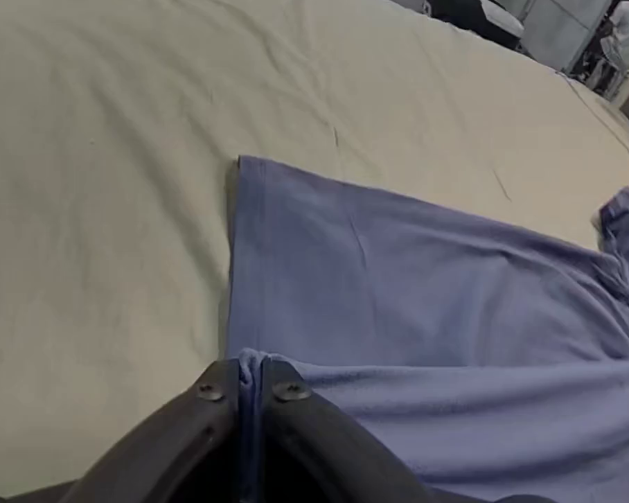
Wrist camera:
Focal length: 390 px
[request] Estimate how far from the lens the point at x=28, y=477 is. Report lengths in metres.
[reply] around 0.138 metres
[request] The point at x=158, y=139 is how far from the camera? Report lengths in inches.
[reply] around 11.3 inches
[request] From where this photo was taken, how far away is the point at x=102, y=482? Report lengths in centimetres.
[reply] around 5.6 centimetres
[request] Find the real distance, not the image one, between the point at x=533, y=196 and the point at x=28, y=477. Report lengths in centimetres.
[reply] around 53.2 centimetres
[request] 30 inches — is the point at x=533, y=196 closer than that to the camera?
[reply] yes
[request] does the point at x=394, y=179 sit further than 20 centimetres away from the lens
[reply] yes
